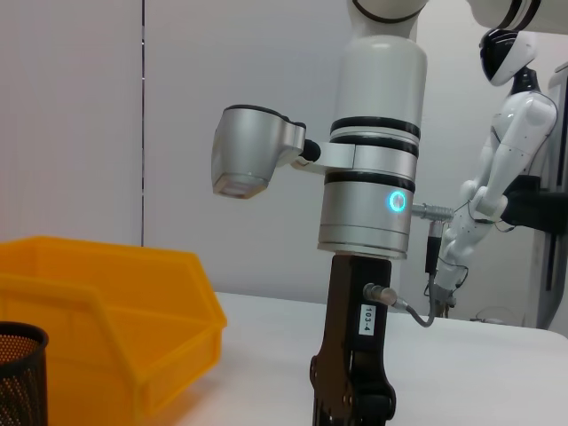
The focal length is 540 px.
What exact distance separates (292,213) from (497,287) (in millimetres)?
1694

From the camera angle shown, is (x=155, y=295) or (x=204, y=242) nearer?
(x=155, y=295)

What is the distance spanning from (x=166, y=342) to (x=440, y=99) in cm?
195.4

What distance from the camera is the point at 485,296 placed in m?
2.231

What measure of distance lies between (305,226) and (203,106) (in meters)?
0.234

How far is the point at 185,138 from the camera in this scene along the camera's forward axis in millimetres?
816

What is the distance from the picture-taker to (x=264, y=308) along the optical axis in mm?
725

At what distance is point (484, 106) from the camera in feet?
7.062

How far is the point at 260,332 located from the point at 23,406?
0.363 meters

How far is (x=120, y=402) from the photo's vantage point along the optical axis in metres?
0.376

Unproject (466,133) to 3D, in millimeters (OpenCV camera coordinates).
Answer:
(752, -328, 2175)

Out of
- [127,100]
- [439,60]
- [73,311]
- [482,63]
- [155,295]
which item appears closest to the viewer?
[73,311]

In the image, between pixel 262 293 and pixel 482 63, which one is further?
pixel 482 63

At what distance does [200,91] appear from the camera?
0.804 m

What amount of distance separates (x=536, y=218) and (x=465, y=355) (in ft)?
4.774

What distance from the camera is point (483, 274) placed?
2.227 m

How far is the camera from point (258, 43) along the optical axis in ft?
2.560

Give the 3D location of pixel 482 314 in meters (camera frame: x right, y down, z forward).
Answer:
(0.838, 0.408, 2.238)

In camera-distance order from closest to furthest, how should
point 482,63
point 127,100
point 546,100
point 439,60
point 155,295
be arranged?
point 155,295
point 127,100
point 546,100
point 482,63
point 439,60

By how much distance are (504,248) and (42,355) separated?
2167 millimetres

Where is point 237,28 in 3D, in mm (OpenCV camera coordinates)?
(-59, -269, 784)

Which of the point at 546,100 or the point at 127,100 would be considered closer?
the point at 127,100

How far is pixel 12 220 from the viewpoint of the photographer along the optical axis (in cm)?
86.3
